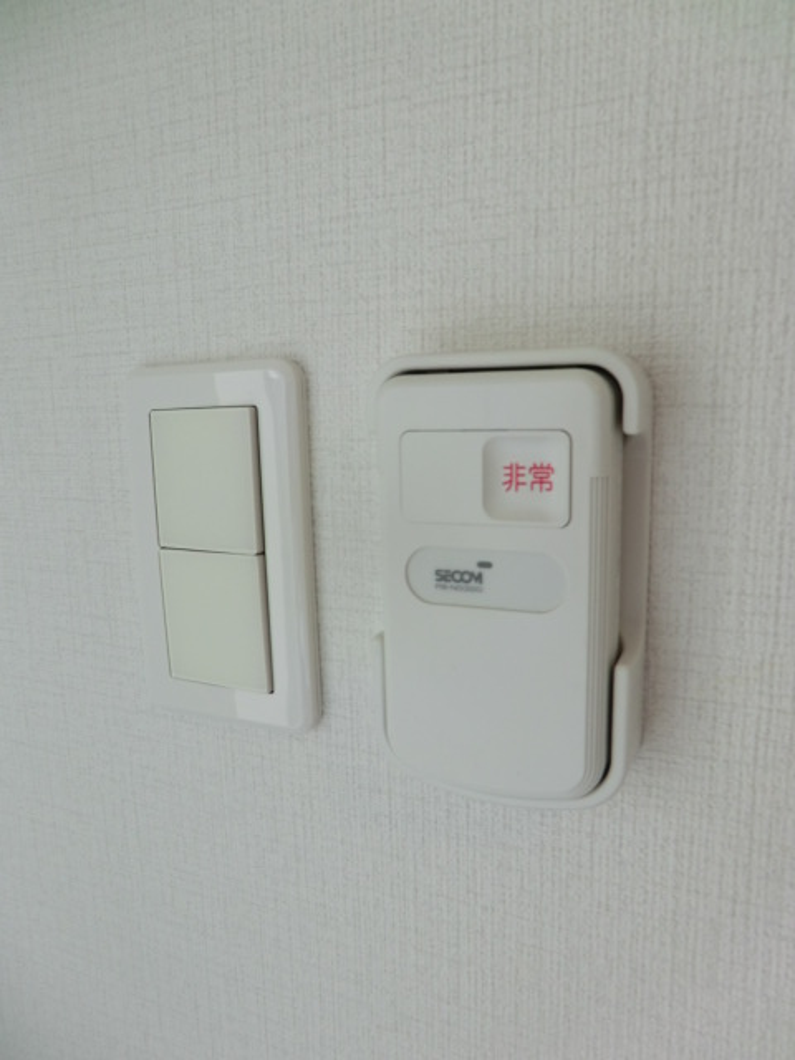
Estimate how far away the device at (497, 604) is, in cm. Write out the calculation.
Edges: (514, 352), (514, 803)
Real span: about 11.9 cm
Span in the image = 803 - 352 = 451 px
Focal length: about 740 px
Distance = focal length * real span / span in the image = 740 * 11.9 / 451 = 19.5 cm
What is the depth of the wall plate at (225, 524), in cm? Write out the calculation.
Edges: (215, 362), (232, 719)
Real span: about 11.6 cm
Span in the image = sqrt((232 - 215)^2 + (719 - 362)^2) = 357 px
Distance = focal length * real span / span in the image = 740 * 11.6 / 357 = 24.0 cm
